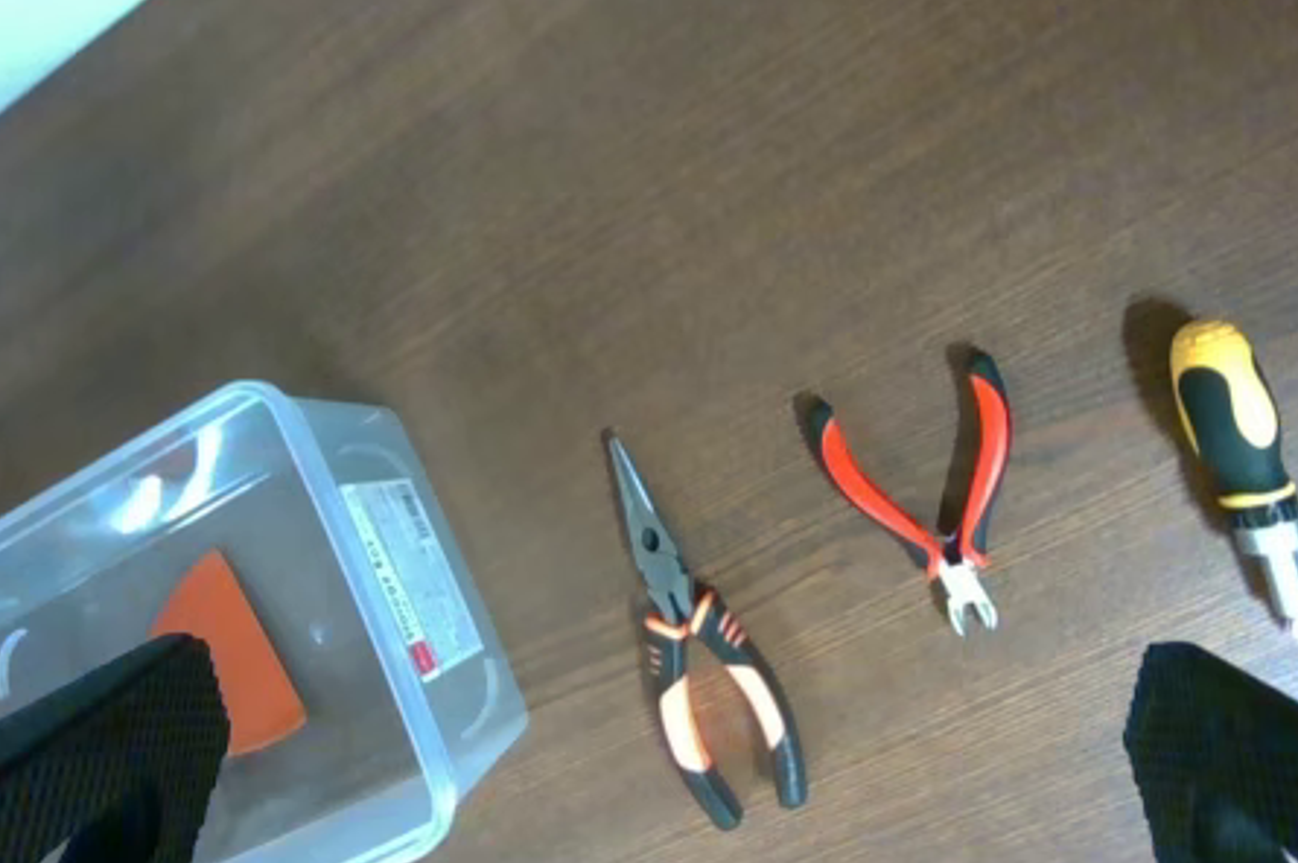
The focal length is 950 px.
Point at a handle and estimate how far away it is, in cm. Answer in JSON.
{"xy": [1223, 397], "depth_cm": 33.1}
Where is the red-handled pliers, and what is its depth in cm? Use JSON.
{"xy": [952, 558], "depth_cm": 37.2}
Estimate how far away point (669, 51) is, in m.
0.423
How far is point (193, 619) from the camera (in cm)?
46.2
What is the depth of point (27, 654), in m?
0.492
